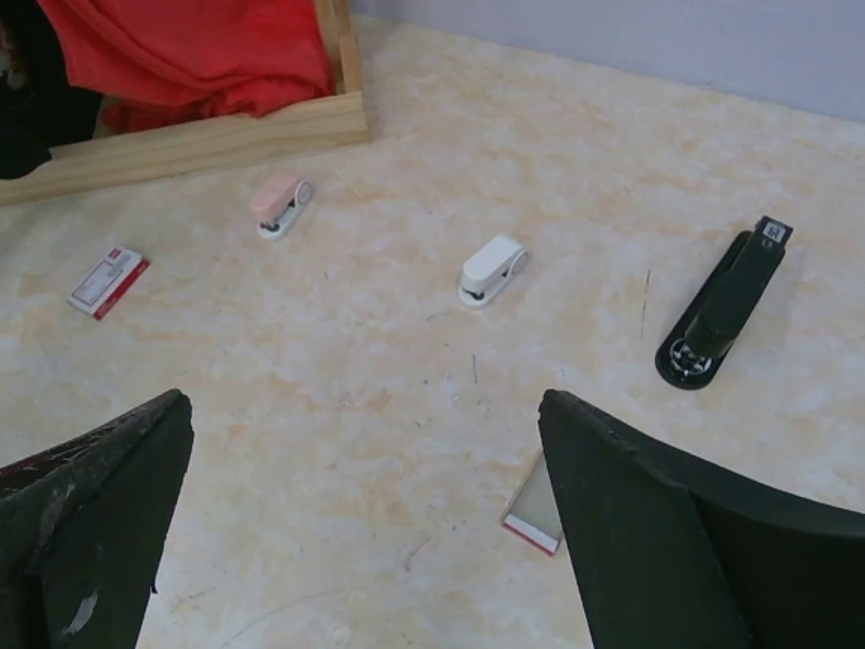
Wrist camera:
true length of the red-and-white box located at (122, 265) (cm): 6.6
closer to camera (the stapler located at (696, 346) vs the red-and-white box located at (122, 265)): stapler
